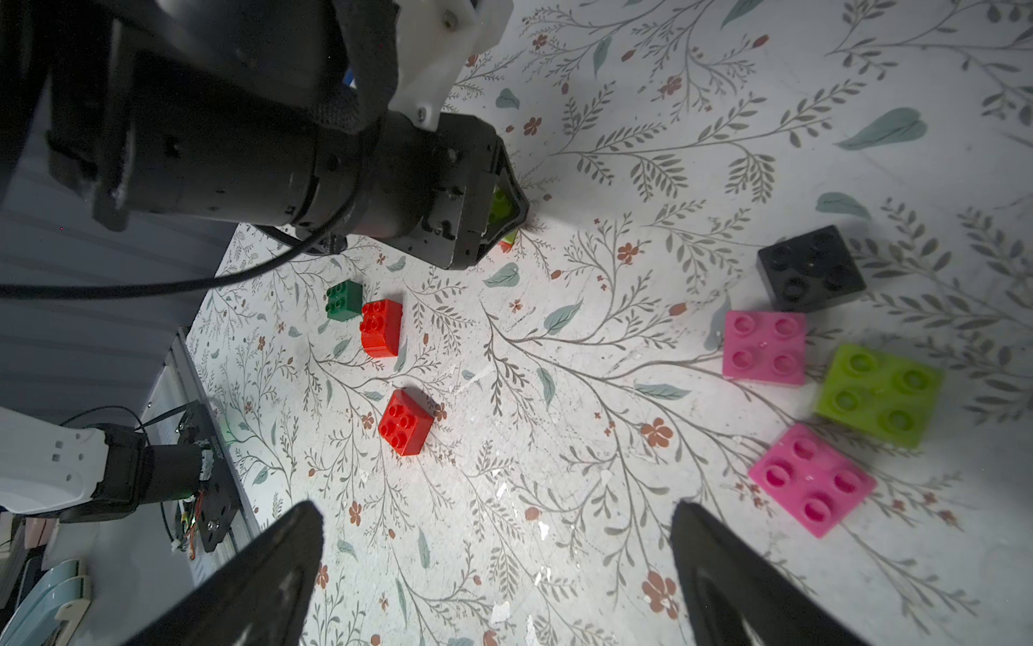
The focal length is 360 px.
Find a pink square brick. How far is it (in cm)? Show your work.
Location: (805, 474)
Opposite edges: (785, 508), (837, 451)
Apparent span = √((837 - 785)² + (508 - 451)²) = 77 px
Physical span ≈ 3.1 cm
Depth = focal length · physical span / apparent span = 360 · 3.1 / 77 = 14.5 cm
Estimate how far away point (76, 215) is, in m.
0.50
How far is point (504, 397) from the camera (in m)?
0.27
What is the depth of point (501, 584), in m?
0.24
